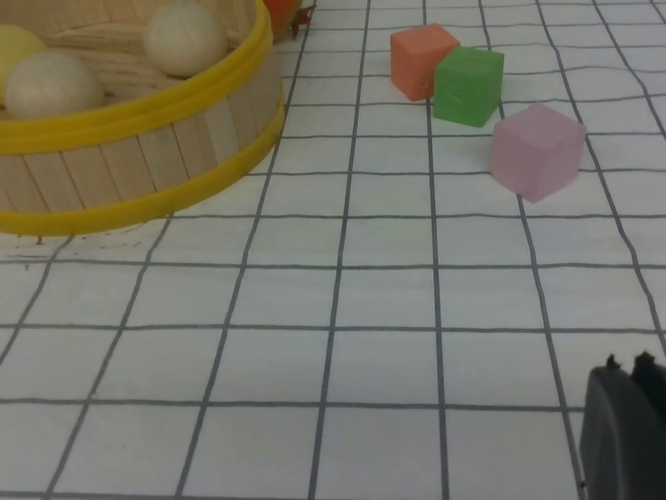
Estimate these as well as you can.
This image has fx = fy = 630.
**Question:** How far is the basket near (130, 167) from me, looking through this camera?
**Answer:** approximately 0.330 m

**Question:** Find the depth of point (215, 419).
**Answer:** approximately 0.254 m

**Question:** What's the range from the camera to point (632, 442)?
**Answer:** approximately 0.084 m

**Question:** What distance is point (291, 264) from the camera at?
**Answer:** approximately 0.316 m

